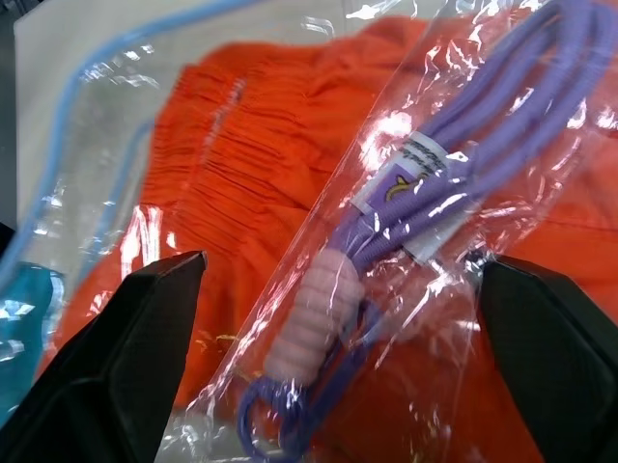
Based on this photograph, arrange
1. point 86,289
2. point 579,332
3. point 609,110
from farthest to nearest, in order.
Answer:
point 86,289, point 609,110, point 579,332

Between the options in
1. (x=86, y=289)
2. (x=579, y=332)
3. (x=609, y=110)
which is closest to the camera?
(x=579, y=332)

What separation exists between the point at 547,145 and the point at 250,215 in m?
0.086

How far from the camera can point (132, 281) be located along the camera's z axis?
0.075 metres

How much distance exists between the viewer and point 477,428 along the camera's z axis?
0.088 meters

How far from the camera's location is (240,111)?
14.5cm

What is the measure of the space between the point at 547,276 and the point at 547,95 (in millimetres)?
51

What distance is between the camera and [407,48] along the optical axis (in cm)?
12.2

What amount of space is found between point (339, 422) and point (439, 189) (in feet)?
0.208

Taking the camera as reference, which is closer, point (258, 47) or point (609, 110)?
point (609, 110)

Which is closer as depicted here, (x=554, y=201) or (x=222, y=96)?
(x=554, y=201)

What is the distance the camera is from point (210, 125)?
0.486 ft

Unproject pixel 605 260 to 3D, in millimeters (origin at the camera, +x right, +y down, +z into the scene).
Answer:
(74, 7, 92)

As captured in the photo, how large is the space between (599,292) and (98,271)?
0.163m

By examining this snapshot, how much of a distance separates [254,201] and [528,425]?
0.093 m

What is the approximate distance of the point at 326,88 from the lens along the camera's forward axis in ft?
0.438

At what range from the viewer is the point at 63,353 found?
0.061 metres

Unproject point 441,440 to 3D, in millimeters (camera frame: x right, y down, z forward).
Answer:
(32, 49, 88)

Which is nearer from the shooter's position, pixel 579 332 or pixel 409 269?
pixel 579 332

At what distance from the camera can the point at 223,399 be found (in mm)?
108

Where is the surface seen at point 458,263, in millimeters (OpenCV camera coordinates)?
(39, 8, 95)

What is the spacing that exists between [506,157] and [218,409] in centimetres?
10.4

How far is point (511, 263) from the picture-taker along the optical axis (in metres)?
0.083
